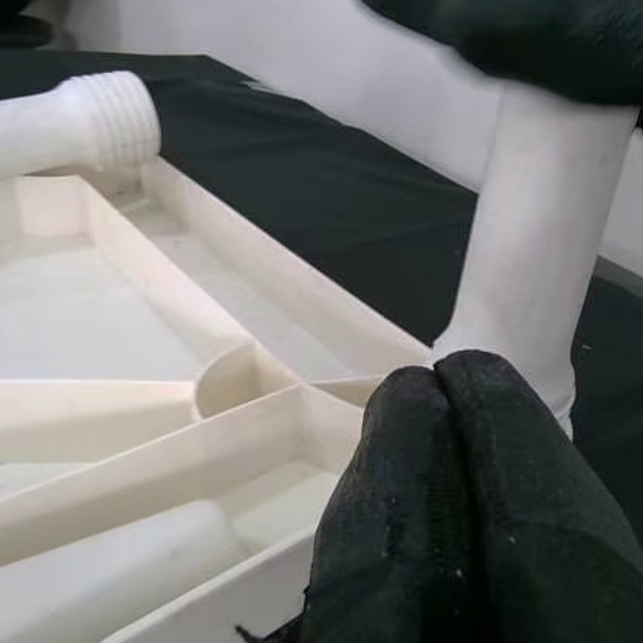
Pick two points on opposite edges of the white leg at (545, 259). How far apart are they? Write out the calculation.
Real size ~ 4.0 cm
Edge pixels: (470, 243), (593, 269)
Size in the image = sqrt((593 - 470)**2 + (269 - 243)**2) = 126 px
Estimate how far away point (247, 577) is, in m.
0.16
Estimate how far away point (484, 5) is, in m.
0.12
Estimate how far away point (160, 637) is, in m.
0.14
